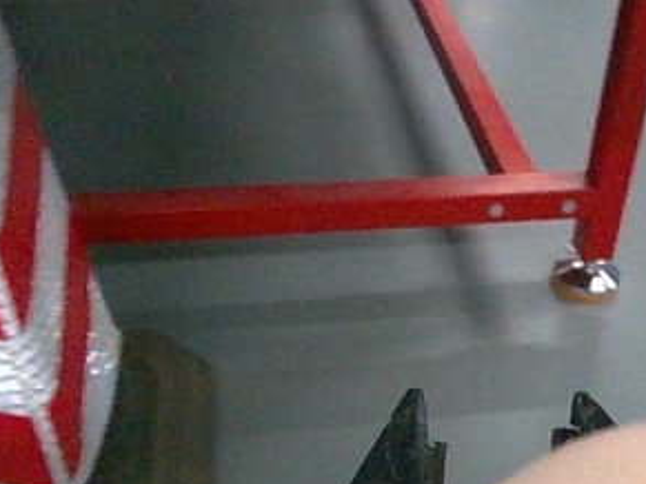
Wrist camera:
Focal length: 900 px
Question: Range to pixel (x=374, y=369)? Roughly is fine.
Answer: It's 92 cm away.

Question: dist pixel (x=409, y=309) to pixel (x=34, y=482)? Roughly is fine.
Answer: It's about 47 cm.

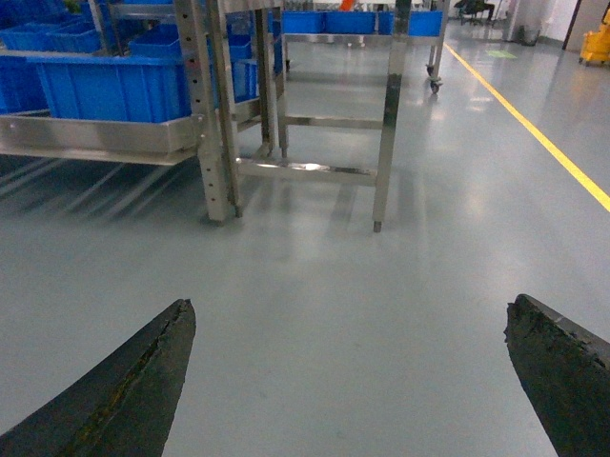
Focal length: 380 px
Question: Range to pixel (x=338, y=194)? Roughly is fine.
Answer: It's 145 cm away.

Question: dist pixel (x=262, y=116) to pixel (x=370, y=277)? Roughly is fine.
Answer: It's about 92 cm.

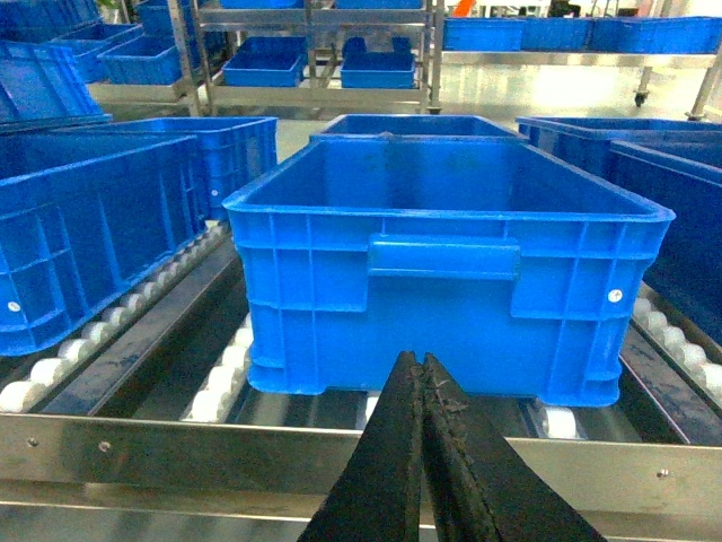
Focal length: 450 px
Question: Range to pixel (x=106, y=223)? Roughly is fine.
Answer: It's 50 cm away.

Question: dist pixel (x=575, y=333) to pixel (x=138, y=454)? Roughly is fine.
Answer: It's about 34 cm.

